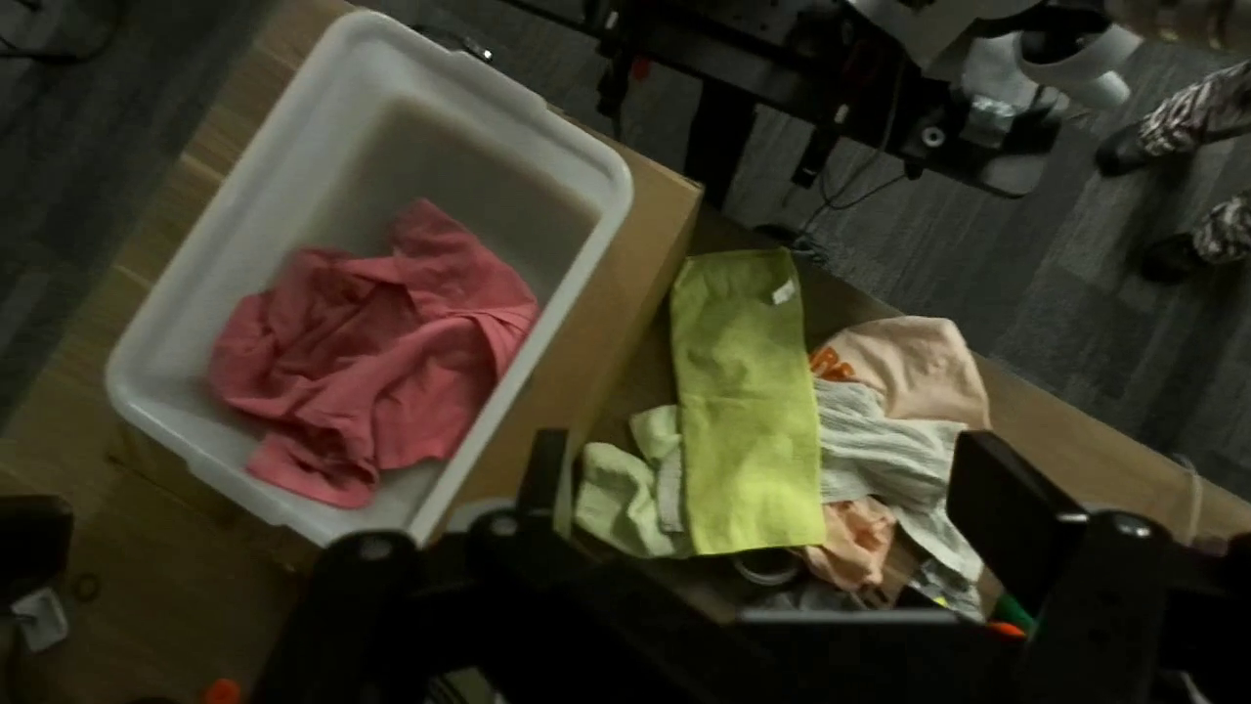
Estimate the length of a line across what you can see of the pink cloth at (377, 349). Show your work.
Actual size ≈ 24.6 cm
Opposite edges: (249, 462), (490, 252)
Apparent size = √((490 - 249)² + (462 - 252)²) = 320 px
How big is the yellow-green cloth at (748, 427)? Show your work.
Actual size ≈ 35.2 cm
Opposite edges: (734, 252), (759, 548)
Apparent size = √((759 - 734)² + (548 - 252)²) = 297 px
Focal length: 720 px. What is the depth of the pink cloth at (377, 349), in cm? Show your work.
Distance from the camera = focal length · actual size / apparent size = 720 · 24.6 / 320 = 55.4 cm
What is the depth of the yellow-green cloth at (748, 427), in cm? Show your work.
Distance from the camera = focal length · actual size / apparent size = 720 · 35.2 / 297 = 85.3 cm
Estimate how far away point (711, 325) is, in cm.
87.6
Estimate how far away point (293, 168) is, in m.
0.570
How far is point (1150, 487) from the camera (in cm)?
88.3
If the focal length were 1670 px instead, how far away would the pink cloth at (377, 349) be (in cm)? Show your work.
Distance from the camera = focal length · actual size / apparent size = 1670 · 24.6 / 320 = 128.4 cm
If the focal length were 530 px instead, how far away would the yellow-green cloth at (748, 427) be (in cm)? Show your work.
Distance from the camera = focal length · actual size / apparent size = 530 · 35.2 / 297 = 62.8 cm
